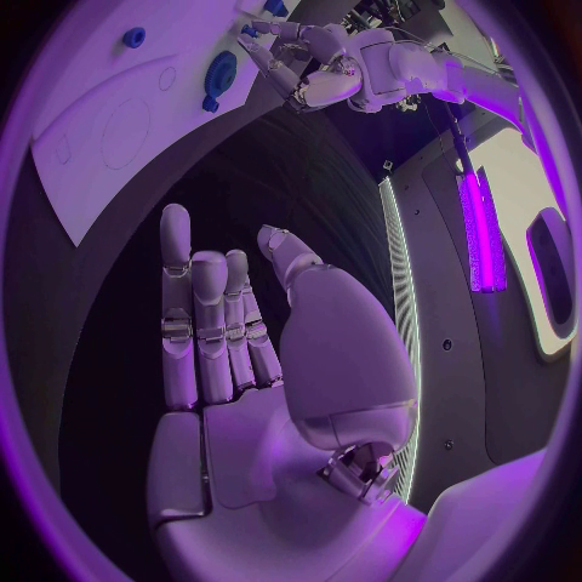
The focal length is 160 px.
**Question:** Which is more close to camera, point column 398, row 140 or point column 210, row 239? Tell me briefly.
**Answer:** Point column 210, row 239, I think.

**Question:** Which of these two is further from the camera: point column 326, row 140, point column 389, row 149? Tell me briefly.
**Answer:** Point column 389, row 149, I'd say.

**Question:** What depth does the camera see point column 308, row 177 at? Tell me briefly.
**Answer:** Looks like 3.8 ft.

